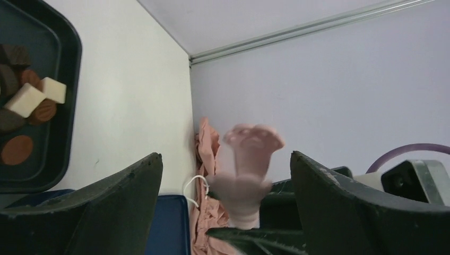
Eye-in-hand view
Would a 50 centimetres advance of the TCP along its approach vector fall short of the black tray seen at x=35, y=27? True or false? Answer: false
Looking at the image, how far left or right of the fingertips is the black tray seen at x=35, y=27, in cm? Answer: About 25.4 centimetres left.
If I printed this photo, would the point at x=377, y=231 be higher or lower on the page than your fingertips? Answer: In the photo, the point at x=377, y=231 appears lower than the fingertips.
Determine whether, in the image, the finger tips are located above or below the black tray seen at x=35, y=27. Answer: The finger tips appear below the black tray seen at x=35, y=27 in the image.
